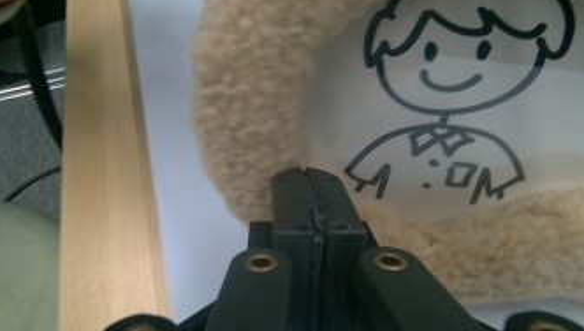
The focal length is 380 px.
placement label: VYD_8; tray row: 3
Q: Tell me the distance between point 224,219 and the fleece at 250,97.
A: 2.7 in
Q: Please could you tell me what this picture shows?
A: It shows a black gripper over fuzzy tan material that surrounds a simple black line drawing of a smiling person.
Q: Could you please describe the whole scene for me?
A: A black gripper reaches in from the bottom of the view, with its jaws close together over a fuzzy tan material that curves around a cartoon drawing of a smiling person. White paper or a similar white surface lies beneath, beside a light wooden edge. On the left, dark cables and a grey floor are visible.
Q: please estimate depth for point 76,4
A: 9.9 in
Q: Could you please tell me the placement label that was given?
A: The placement label is VYD_8.
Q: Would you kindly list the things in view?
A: Black gripper, fuzzy tan material, cartoon drawing, white surface, wooden edge, dark cables, grey floor
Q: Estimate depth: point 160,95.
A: 7.1 in
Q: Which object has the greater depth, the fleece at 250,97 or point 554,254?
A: Point 554,254
